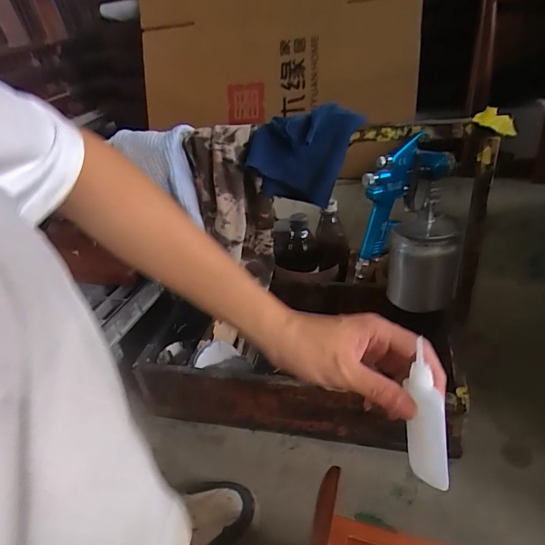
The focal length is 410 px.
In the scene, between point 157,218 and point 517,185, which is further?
point 517,185

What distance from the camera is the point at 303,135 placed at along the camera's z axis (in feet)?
1.618

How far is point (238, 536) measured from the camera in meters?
0.495

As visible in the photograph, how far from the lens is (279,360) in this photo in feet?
1.153

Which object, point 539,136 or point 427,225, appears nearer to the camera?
point 427,225

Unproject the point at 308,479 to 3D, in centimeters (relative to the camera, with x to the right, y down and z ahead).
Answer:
(4.9, 28.6, 56.5)

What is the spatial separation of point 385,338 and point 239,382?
0.298 meters

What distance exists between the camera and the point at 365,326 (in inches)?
13.15

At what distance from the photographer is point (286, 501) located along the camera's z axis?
1.797 feet

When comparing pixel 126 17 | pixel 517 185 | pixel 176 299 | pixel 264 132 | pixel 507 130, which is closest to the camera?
pixel 507 130

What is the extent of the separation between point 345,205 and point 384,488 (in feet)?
2.415

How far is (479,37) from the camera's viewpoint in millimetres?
1057

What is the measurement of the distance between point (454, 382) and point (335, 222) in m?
0.345

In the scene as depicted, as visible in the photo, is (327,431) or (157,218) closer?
(157,218)

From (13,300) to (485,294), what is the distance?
30.38 inches

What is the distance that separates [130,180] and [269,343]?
0.186 metres

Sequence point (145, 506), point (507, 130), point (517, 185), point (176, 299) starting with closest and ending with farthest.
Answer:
point (145, 506), point (507, 130), point (176, 299), point (517, 185)

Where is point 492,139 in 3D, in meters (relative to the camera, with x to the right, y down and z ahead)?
(0.254, -0.154, 0.470)

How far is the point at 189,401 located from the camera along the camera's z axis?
24.95 inches

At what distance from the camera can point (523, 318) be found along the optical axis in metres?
0.721

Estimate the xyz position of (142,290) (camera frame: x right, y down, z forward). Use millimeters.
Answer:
(-228, 32, 713)

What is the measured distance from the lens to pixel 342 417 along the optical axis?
22.02 inches

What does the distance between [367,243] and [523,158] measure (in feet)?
3.042
